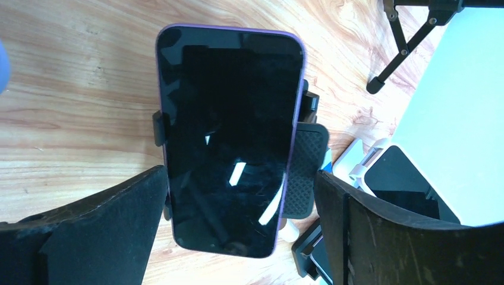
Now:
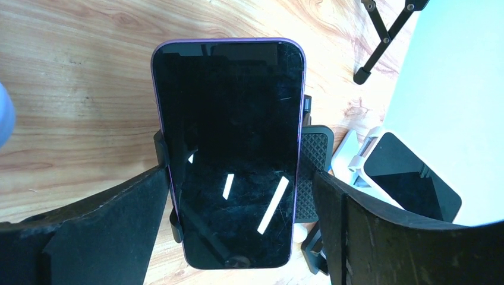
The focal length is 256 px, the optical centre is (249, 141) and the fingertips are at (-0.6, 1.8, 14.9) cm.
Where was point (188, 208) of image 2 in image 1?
[180, 188]
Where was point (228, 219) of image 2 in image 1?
[217, 205]
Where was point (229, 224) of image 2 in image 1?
[217, 209]
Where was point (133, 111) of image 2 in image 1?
[140, 87]
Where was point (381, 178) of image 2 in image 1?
[381, 191]
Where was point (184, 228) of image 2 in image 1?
[174, 208]
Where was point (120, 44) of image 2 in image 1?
[137, 20]
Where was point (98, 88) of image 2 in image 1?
[110, 60]
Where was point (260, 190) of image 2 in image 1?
[250, 180]
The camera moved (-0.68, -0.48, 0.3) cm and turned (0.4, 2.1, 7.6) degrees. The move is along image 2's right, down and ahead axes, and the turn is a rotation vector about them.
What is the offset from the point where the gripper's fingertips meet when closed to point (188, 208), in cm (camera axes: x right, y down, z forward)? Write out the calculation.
Same point in image 1: (180, 188)
Lens distortion: small, but there's too little parallax to triangulate reliably
Depth ≈ 13.9 cm
Right of the camera = (x - centre x) × depth / focal length = (188 - 249) × 13.9 / 256 = -3.3 cm
Down from the camera = (y - centre y) × depth / focal length = (208 - 141) × 13.9 / 256 = 3.6 cm
Offset = (right, down, depth) - fingertips = (-3.3, 3.6, 13.9) - (-0.6, 1.8, 14.9) = (-2.7, 1.8, -1.0) cm
Is that point where the fingertips would close? maybe
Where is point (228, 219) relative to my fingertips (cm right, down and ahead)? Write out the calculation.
Same point in image 1: (217, 205)
Lens distortion: small
Without the rotation = (217, 205) rotated by (-0.4, -2.1, -7.6) degrees = (216, 212)
Shift in x = 216 - 228 = -12 px
Pixels from centre = 216 - 249 = -33 px
Depth = (focal length × move right - pixels from centre × move ahead) / shift = (256 × (-0.68) - (-33) × 0.3) / (-12) = (-174.08 - (-9.9)) / (-12) = -164.18 / (-12) = 13.7 cm
Right of the camera = (x - centre x) × depth / focal length = (228 - 249) × 13.7 / 256 = -1.1 cm
Down from the camera = (y - centre y) × depth / focal length = (219 - 141) × 13.7 / 256 = 4.2 cm
Offset = (right, down, depth) - fingertips = (-1.1, 4.2, 13.7) - (-0.6, 1.8, 14.9) = (-0.5, 2.4, -1.2) cm
Is that point where the fingertips would close? maybe
